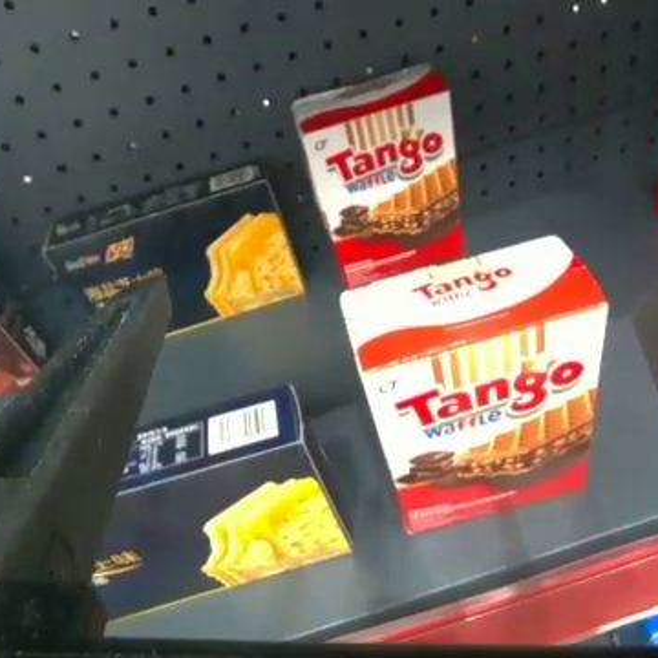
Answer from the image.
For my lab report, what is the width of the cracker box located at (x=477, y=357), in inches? 3.8 inches
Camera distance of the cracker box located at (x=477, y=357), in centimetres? 23.3 centimetres
